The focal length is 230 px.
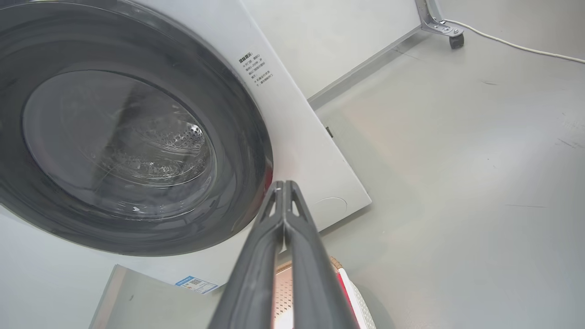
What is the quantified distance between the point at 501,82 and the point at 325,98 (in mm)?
686

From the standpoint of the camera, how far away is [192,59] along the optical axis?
307 mm

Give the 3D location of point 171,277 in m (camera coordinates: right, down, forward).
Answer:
(-0.355, 0.281, 0.648)

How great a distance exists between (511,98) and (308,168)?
1.926 feet

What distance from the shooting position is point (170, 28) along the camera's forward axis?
283mm

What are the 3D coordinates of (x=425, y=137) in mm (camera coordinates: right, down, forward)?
(400, -132, 665)

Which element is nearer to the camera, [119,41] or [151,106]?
[119,41]

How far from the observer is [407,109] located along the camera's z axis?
2.577 feet

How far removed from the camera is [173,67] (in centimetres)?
31.3

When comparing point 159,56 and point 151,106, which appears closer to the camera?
point 159,56

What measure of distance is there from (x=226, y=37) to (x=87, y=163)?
377 millimetres

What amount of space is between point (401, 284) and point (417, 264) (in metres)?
0.054

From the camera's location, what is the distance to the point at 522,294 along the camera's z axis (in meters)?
0.347

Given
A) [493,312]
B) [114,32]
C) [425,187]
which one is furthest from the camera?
[425,187]

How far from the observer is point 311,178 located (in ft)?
1.685

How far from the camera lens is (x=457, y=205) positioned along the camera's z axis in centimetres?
49.9

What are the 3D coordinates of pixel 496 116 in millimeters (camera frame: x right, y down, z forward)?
(537, -171, 568)

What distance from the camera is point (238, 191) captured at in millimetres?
462

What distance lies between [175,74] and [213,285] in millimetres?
639

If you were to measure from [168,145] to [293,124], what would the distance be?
0.263 meters

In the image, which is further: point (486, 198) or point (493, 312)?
point (486, 198)

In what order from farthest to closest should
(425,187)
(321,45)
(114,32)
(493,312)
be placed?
(321,45) > (425,187) > (493,312) > (114,32)

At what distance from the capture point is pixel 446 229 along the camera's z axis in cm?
48.4
